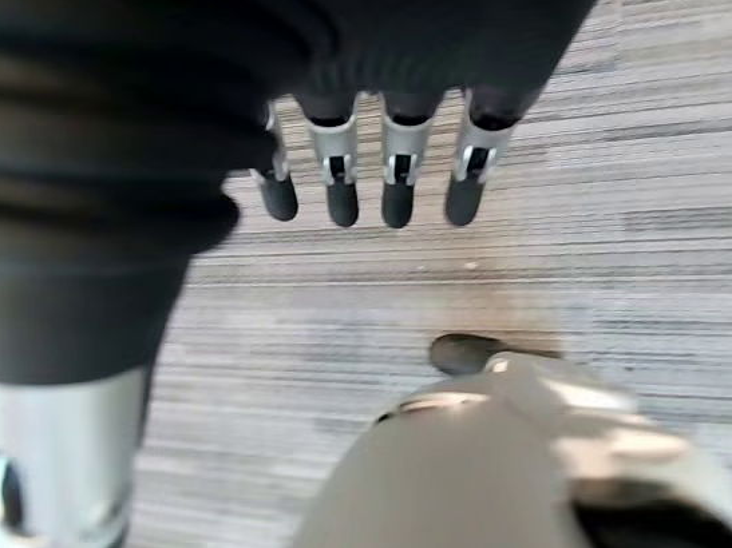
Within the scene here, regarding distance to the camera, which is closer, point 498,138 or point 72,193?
point 72,193

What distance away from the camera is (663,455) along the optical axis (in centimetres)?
22.9

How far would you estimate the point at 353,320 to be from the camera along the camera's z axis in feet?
1.967

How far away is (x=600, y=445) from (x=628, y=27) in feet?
1.740

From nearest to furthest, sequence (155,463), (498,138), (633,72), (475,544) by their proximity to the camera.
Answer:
(498,138), (475,544), (633,72), (155,463)

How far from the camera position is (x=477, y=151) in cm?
13.3

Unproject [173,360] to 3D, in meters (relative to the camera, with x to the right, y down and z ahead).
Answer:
(-0.305, 0.137, 0.660)

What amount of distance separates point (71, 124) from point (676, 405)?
0.640 meters

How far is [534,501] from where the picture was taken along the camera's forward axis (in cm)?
16.8

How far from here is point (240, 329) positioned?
2.093 ft

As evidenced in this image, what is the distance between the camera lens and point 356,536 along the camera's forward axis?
0.557 feet

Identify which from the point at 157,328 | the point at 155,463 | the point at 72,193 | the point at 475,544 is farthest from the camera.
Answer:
the point at 155,463

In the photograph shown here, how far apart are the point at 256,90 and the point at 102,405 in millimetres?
64

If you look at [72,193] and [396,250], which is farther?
[396,250]

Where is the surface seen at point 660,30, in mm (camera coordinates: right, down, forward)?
(349, -289, 514)

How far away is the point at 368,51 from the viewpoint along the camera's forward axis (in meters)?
0.071

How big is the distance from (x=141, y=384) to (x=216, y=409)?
0.613 metres

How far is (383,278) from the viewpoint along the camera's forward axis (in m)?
0.589

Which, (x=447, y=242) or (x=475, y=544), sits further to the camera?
(x=447, y=242)

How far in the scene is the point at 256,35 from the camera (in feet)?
0.190

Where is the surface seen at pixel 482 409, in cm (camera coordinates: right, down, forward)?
(6.2, 7.2, 22.3)

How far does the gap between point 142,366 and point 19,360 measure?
0.82 inches

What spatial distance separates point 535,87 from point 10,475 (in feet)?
0.419
